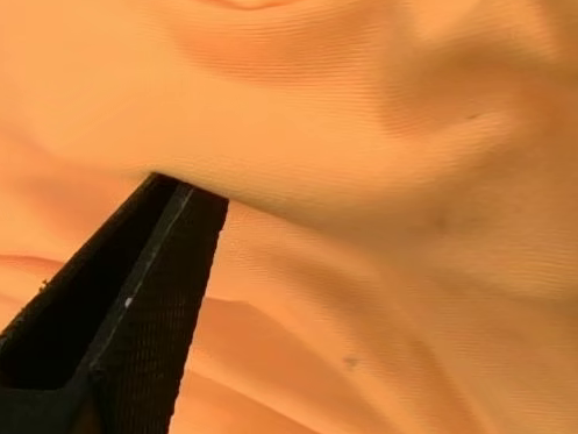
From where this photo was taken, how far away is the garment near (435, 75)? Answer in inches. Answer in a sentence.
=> Measured from the camera, the garment near (435, 75) is 3.9 in away.
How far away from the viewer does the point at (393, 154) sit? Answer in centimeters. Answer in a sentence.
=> Looking through the camera, the point at (393, 154) is about 10.5 cm away.
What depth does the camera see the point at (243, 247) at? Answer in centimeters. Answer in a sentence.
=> From the viewpoint of this photo, the point at (243, 247) is 14.6 cm away.
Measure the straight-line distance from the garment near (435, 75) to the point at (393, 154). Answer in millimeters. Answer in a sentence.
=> From the garment near (435, 75) to the point at (393, 154) it is 13 mm.
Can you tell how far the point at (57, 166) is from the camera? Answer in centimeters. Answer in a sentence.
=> The z-distance from the camera to the point at (57, 166) is 17.2 cm.
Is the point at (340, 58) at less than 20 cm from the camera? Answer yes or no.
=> Yes
